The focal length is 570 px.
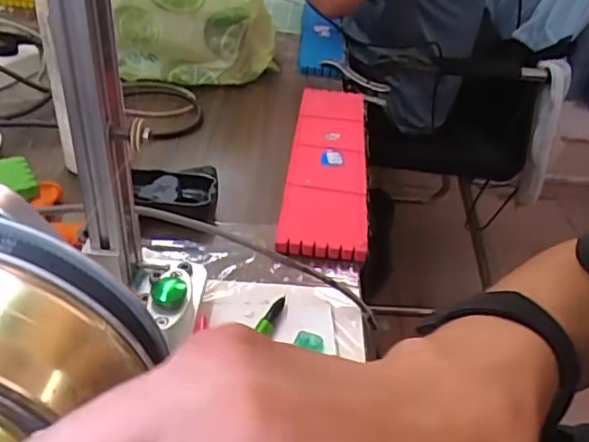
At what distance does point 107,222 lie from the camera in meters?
0.376

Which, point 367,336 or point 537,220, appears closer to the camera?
point 367,336

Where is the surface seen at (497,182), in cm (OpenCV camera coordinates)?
(41.1, -7.8, 114.1)

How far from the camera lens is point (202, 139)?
2.171ft

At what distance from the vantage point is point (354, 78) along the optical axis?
32.88 inches

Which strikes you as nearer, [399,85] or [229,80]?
[229,80]

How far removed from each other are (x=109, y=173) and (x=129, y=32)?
0.431 m

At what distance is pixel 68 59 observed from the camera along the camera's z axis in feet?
1.019

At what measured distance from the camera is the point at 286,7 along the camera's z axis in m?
1.128

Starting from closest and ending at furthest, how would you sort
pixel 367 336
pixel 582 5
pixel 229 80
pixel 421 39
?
pixel 367 336 < pixel 229 80 < pixel 582 5 < pixel 421 39

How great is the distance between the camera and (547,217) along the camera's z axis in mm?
1767

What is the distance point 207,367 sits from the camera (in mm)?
134

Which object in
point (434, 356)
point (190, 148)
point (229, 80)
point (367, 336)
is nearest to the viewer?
point (434, 356)

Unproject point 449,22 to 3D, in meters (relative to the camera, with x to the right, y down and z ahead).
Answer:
(0.296, -0.379, 1.079)

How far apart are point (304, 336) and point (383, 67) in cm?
72.5

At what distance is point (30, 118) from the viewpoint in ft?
2.071

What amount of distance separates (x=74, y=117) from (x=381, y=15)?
0.759 metres

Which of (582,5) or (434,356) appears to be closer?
(434,356)

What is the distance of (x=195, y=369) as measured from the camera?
0.134 m

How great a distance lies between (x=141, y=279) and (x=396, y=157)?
764mm

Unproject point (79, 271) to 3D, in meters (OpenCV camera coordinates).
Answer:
(-0.065, 0.015, 0.174)

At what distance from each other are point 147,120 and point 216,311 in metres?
0.342

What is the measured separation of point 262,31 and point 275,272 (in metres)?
0.464
